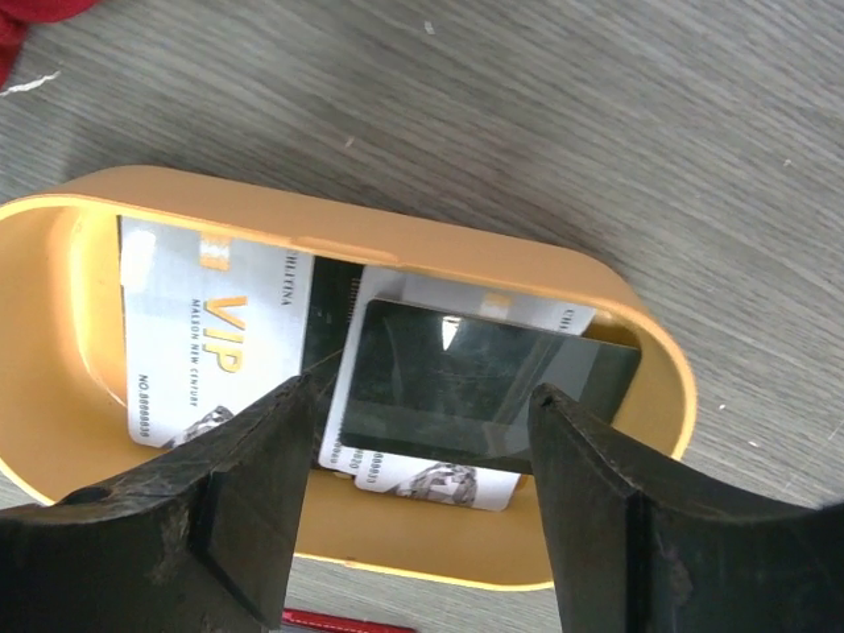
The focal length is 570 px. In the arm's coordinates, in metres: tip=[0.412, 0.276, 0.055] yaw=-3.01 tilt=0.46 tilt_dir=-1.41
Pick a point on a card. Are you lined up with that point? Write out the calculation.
Card: pixel (467, 487)
Going straight down, the gripper lands at: (421, 353)
Error right in the image ≈ 0.015 m
Error up in the image ≈ -0.053 m
Image right, in the arm's axes = (cos(yaw), sin(yaw)) = (cos(-3.01), sin(-3.01)) = (-0.991, -0.131)
Image up, in the arm's axes = (-sin(yaw), cos(yaw)) = (0.131, -0.991)
Move = error right * image right + error up * image up = 0.015 * (-0.991, -0.131) + (-0.053) * (0.131, -0.991) = (-0.022, 0.051) m
Goal = tip + move = (0.412, 0.276) + (-0.022, 0.051) = (0.390, 0.327) m
Distance to move = sqrt((-0.022)^2 + 0.051^2) = 0.056 m
Lined up (within 0.02 m)? 0.056 >= 0.02, so no
